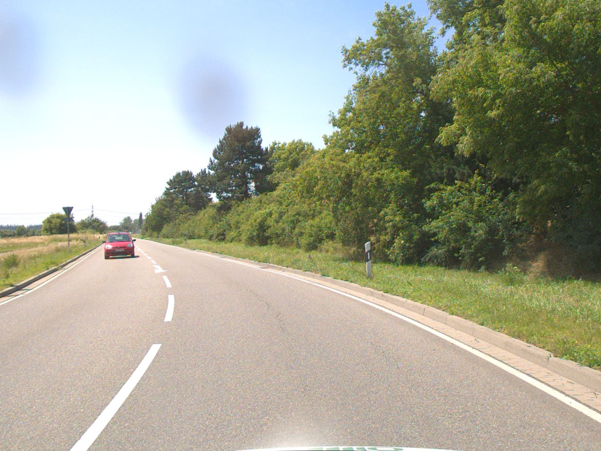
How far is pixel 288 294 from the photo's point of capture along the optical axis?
45.8ft

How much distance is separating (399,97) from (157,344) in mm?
18917

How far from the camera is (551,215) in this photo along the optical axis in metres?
17.1

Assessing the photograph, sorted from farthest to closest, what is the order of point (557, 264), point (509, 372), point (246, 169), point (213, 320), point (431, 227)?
1. point (246, 169)
2. point (431, 227)
3. point (557, 264)
4. point (213, 320)
5. point (509, 372)

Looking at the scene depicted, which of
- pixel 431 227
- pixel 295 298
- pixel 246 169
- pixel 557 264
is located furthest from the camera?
pixel 246 169

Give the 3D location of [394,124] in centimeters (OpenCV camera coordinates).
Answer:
(397, -405, 2541)

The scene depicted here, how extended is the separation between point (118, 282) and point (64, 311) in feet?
20.8

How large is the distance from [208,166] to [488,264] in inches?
2123

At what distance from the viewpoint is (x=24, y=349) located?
27.8 ft

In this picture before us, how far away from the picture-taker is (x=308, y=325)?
9.60m

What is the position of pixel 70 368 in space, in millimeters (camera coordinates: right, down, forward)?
(-2635, 1561, 7064)

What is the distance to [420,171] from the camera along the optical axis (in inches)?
902

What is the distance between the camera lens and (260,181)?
73883 millimetres

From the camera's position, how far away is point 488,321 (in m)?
8.57

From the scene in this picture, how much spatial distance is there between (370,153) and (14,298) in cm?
1477

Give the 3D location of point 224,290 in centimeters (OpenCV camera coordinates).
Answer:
(-188, 155, 1519)

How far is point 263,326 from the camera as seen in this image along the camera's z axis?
31.4ft

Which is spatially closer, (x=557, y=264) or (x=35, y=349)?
(x=35, y=349)

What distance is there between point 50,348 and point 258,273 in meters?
12.6

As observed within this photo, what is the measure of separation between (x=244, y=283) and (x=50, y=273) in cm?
1114

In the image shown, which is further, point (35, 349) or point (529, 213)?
point (529, 213)

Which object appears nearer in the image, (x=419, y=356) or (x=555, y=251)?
(x=419, y=356)

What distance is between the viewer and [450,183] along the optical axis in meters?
21.5
